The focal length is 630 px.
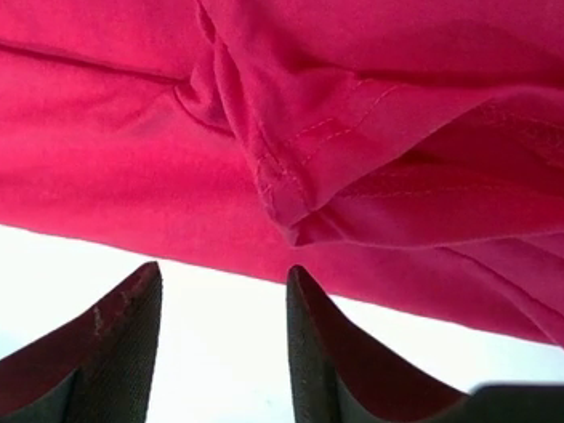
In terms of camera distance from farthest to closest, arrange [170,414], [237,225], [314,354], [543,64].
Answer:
[170,414] > [237,225] > [543,64] > [314,354]

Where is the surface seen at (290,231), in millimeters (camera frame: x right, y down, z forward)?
(2, 5, 175)

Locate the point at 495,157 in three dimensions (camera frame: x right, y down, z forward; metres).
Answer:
(0.055, -0.014, 0.164)

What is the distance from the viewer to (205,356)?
260mm

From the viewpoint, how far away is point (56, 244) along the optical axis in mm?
247

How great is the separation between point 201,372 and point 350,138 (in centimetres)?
14.7

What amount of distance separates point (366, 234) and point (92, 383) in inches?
3.98

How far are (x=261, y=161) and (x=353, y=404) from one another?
10.3 cm

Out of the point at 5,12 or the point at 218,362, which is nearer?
the point at 5,12

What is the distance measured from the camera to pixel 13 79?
202mm

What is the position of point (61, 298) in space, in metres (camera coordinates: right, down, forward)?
(-0.095, 0.038, 0.266)

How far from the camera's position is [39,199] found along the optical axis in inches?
9.08

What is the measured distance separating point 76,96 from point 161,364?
12.7 centimetres

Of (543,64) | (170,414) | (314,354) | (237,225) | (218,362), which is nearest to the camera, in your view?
(314,354)

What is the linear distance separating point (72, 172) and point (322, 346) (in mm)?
150

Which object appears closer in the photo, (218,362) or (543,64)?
(543,64)

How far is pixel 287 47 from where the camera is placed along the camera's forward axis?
0.161 m

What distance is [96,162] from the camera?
0.696 feet

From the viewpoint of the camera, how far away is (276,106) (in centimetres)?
16.4

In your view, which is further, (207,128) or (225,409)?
(225,409)

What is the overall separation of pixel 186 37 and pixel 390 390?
0.417 ft

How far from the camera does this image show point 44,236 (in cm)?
24.7

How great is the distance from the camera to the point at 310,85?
16.2 centimetres
